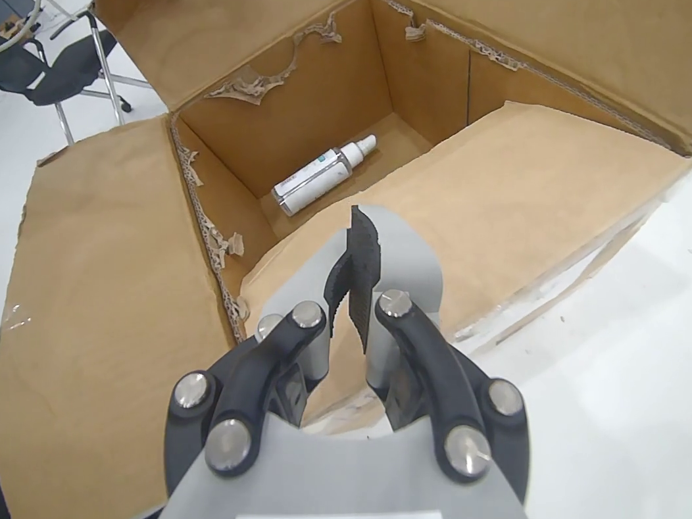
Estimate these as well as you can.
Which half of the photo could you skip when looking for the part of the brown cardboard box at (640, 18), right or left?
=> left
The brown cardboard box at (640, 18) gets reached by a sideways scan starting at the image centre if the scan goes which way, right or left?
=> right
